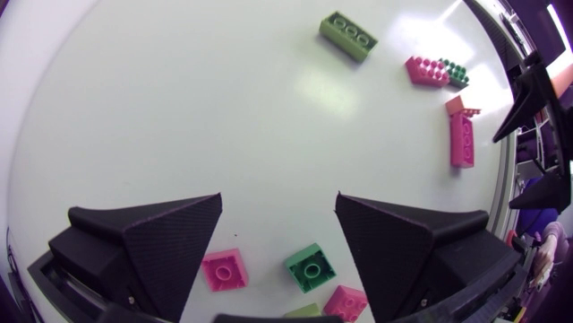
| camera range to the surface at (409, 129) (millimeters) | 190 |
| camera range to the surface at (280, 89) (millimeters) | 191 |
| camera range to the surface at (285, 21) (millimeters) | 210 |
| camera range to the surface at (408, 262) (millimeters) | 48 |
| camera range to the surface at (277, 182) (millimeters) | 174 |
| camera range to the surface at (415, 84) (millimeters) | 203 |
